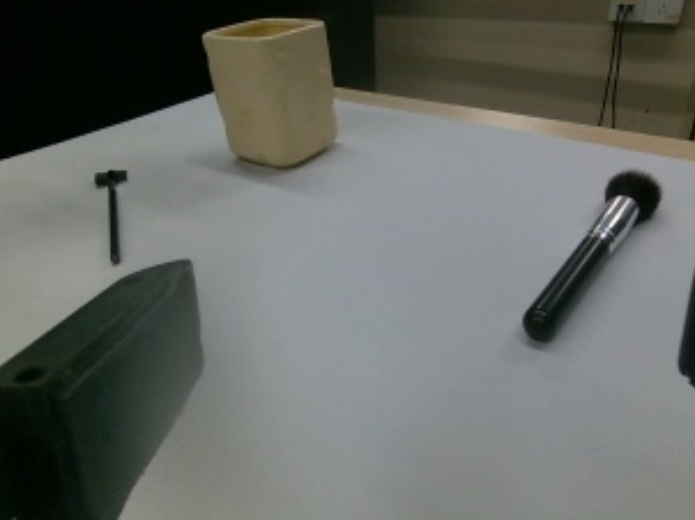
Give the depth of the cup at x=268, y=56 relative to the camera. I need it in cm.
38

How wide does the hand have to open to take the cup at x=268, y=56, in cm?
10

